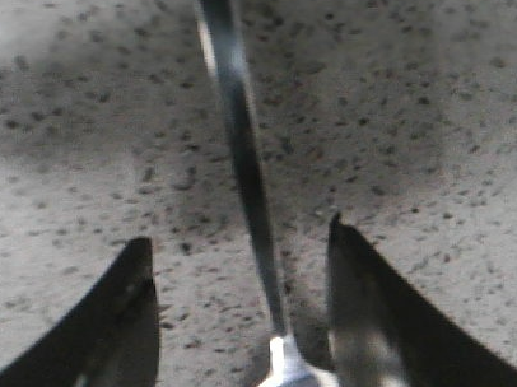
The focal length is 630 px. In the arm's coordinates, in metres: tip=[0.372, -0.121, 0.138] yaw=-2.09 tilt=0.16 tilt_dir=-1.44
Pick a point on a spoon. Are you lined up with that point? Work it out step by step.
Spoon: pixel (233, 92)
Where the gripper would land: (230, 216)
Gap right in the image ≈ 0.001 m
Gap up in the image ≈ 0.030 m
Image right, in the arm's axes = (cos(yaw), sin(yaw)) = (cos(-2.09), sin(-2.09)) = (-0.496, -0.868)
Image up, in the arm's axes = (-sin(yaw), cos(yaw)) = (0.868, -0.496)
Move = gap right × image right + gap up × image up = 0.001 × (-0.496, -0.868) + 0.030 × (0.868, -0.496) = (0.026, -0.016) m
Goal = tip + move = (0.372, -0.121) + (0.026, -0.016) = (0.398, -0.137) m
Length of the move = √(0.026² + (-0.016)²) = 0.031 m
Lined up (within 0.02 m)? 0.031 ≥ 0.02, so no
